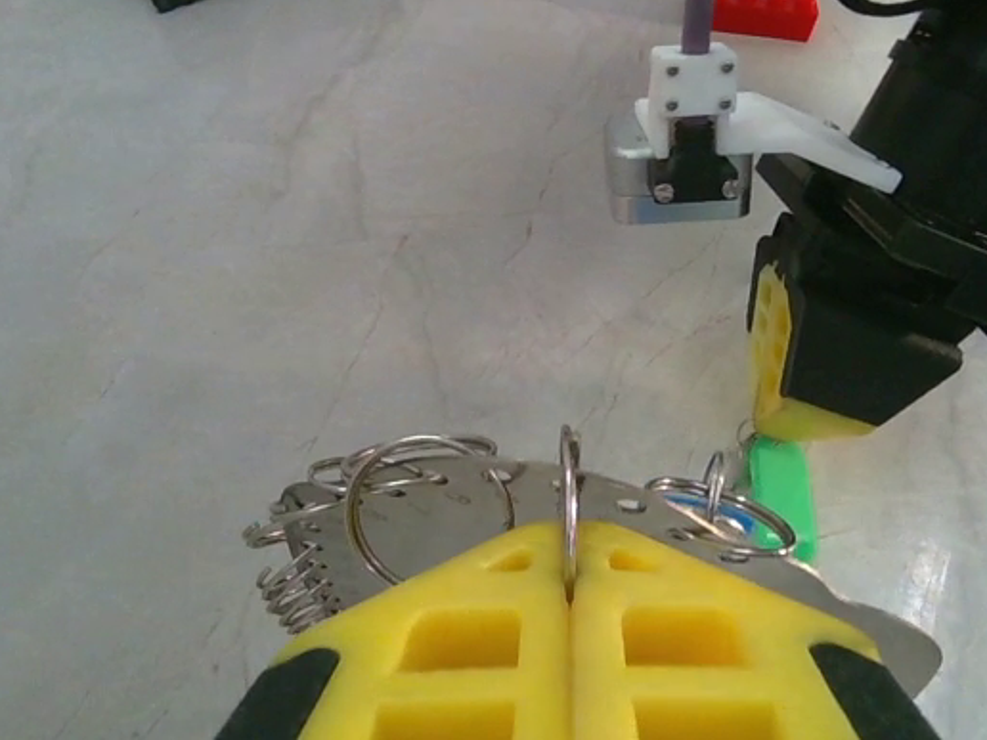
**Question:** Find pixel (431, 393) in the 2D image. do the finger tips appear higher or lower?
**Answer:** lower

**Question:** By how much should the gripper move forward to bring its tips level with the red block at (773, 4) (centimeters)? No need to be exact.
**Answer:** around 37 cm

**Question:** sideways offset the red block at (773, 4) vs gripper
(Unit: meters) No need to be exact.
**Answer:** 0.12 m right

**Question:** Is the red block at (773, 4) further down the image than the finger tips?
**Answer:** no

